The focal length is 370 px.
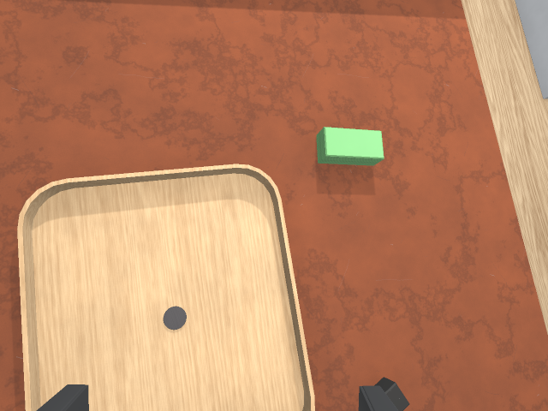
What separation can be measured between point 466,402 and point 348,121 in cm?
35.3

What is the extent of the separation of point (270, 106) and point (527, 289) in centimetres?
39.6

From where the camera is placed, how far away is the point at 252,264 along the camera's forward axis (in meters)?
0.385

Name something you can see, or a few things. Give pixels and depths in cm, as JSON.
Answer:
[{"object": "tray", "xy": [150, 265], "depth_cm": 36.1}, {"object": "coin", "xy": [175, 318], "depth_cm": 35.5}, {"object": "block", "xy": [393, 393], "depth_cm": 36.9}]

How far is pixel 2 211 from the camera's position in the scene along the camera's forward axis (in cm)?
34.3

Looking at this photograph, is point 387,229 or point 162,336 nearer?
point 162,336

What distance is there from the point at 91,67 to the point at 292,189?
0.253m

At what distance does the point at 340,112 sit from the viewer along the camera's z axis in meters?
0.451

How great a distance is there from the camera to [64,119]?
0.373 metres

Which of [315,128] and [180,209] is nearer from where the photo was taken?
[180,209]

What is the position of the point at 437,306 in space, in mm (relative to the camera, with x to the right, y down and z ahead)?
(192, 118, 429)

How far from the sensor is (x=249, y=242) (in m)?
0.389

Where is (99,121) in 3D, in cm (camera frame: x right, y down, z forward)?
(-18.2, -8.8, 38.1)

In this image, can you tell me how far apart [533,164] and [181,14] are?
157.9 centimetres

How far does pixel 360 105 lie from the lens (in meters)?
0.460

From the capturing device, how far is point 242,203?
396mm

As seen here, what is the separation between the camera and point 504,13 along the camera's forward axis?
1.626m

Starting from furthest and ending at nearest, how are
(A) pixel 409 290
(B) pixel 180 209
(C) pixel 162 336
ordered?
(A) pixel 409 290 → (B) pixel 180 209 → (C) pixel 162 336
